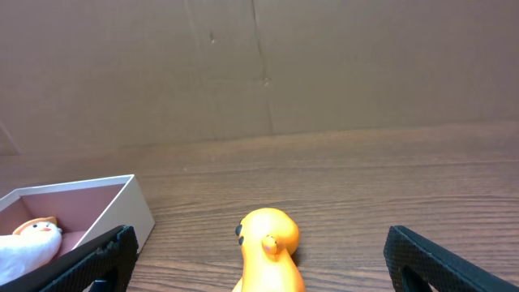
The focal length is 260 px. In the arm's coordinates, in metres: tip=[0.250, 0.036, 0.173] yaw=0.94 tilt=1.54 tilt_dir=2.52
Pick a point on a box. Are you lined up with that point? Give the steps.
Box: pixel (94, 205)
Spot straight below the gripper: below the picture
Gap right in the picture ≈ -0.276 m
Gap up in the picture ≈ 0.243 m
Picture right, in the arm's axes = (cos(yaw), sin(yaw)) = (cos(0.94), sin(0.94)) = (0.590, 0.808)
Picture up, in the arm's axes = (-sin(yaw), cos(yaw)) = (-0.808, 0.590)
Move = gap right × picture right + gap up × picture up = -0.276 × (0.590, 0.808) + 0.243 × (-0.808, 0.590) = (-0.359, -0.080) m
Target = tip + move = (0.250, 0.036) + (-0.359, -0.080) = (-0.109, -0.044) m
Length of the move = √((-0.359)² + (-0.080)²) = 0.368 m
Lined up (within 0.02 m)? 0.368 ≥ 0.02, so no
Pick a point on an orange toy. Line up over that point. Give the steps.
Orange toy: pixel (268, 230)
Spot straight below the gripper: below the picture
Gap right in the picture ≈ -0.011 m
Gap up in the picture ≈ 0.138 m
Picture right, in the arm's axes = (cos(yaw), sin(yaw)) = (cos(0.94), sin(0.94)) = (0.590, 0.808)
Picture up, in the arm's axes = (-sin(yaw), cos(yaw)) = (-0.808, 0.590)
Move = gap right × picture right + gap up × picture up = -0.011 × (0.590, 0.808) + 0.138 × (-0.808, 0.590) = (-0.118, 0.073) m
Target = tip + move = (0.250, 0.036) + (-0.118, 0.073) = (0.132, 0.109) m
Length of the move = √((-0.118)² + 0.073²) = 0.139 m
Lined up to begin with (within 0.02 m)? 0.139 ≥ 0.02, so no
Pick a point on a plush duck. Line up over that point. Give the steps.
Plush duck: pixel (29, 247)
Spot straight below the gripper: below the picture
Gap right in the picture ≈ -0.299 m
Gap up in the picture ≈ 0.153 m
Picture right, in the arm's axes = (cos(yaw), sin(yaw)) = (cos(0.94), sin(0.94)) = (0.590, 0.808)
Picture up, in the arm's axes = (-sin(yaw), cos(yaw)) = (-0.808, 0.590)
Move = gap right × picture right + gap up × picture up = -0.299 × (0.590, 0.808) + 0.153 × (-0.808, 0.590) = (-0.300, -0.151) m
Target = tip + move = (0.250, 0.036) + (-0.300, -0.151) = (-0.050, -0.115) m
Length of the move = √((-0.300)² + (-0.151)²) = 0.336 m
Lined up to begin with (within 0.02 m)? 0.336 ≥ 0.02, so no
